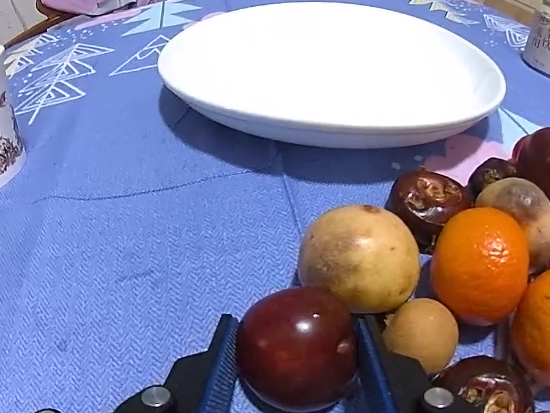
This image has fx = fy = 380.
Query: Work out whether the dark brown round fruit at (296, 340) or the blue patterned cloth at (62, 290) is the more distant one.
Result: blue patterned cloth
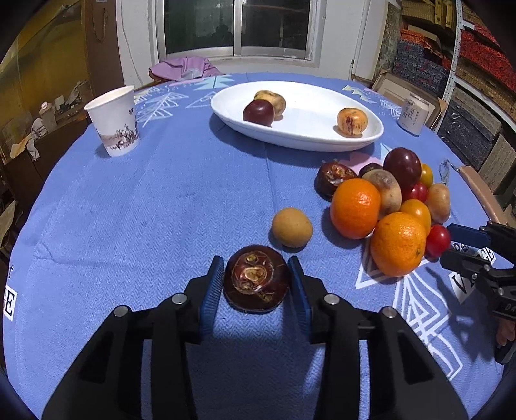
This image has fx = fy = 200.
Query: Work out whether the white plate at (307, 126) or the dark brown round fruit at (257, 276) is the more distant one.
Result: white plate
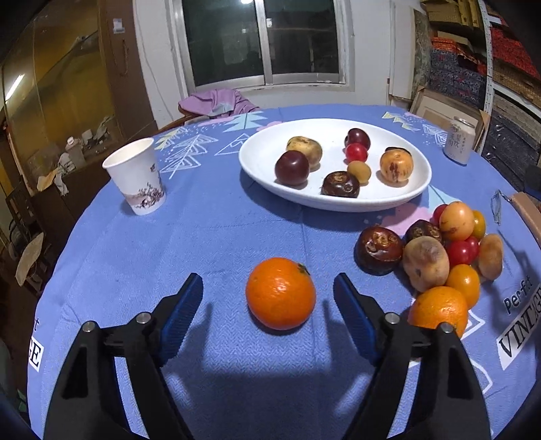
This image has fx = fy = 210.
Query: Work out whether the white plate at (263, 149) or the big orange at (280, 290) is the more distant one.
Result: white plate
